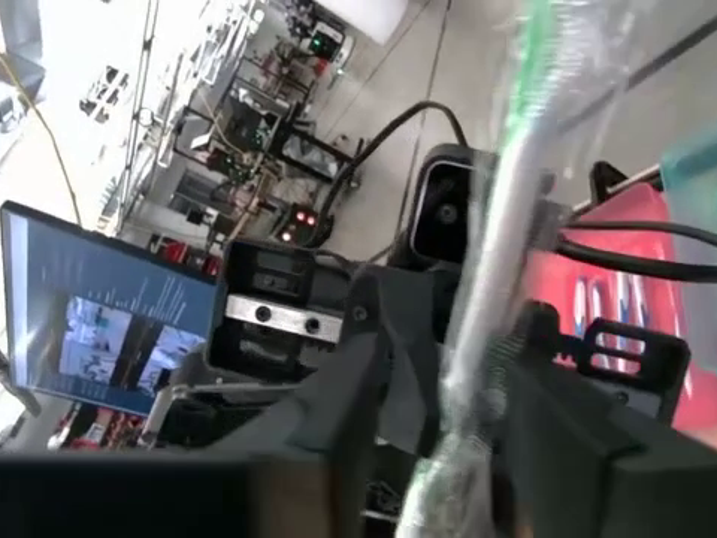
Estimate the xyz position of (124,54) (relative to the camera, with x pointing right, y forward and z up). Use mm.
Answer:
(-1761, 3757, 1621)

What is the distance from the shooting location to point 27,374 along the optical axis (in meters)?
1.089

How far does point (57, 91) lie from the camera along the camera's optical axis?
11.351ft

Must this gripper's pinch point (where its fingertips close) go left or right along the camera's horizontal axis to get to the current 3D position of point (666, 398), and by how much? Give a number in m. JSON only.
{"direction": "right", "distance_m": 0.098}

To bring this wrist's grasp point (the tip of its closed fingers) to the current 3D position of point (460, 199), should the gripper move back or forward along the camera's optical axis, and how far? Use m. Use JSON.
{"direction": "forward", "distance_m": 0.089}

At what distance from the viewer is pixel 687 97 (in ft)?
5.743

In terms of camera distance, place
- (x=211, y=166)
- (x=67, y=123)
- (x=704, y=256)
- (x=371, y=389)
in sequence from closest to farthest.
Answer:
(x=371, y=389) < (x=704, y=256) < (x=67, y=123) < (x=211, y=166)

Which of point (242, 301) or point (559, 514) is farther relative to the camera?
point (242, 301)

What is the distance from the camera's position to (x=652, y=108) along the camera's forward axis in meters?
1.896

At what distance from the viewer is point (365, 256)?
4.187 m

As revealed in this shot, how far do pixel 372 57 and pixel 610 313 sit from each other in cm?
516.9

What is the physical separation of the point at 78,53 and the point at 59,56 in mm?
145

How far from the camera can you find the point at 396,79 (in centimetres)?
515.0

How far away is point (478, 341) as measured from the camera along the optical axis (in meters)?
0.097

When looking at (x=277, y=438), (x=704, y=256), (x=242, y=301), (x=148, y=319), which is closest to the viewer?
(x=277, y=438)

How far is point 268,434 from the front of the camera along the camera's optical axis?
2.47 inches

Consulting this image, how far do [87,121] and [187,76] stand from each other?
36.53 inches

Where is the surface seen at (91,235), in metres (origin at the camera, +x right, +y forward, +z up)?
(-0.377, 0.709, 0.048)

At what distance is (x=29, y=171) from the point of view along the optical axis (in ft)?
11.252

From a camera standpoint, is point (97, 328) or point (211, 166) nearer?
point (97, 328)

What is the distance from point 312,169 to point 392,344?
5.339m

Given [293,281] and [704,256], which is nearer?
[293,281]

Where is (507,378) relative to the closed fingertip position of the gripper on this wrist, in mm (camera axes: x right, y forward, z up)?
(12, -14, -3)

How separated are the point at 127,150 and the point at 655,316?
4.373m

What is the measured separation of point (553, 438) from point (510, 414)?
2.0 cm

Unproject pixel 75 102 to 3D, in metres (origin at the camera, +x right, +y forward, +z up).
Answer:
(-2.038, 3.612, 1.203)

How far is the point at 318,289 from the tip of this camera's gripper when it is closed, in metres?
0.103
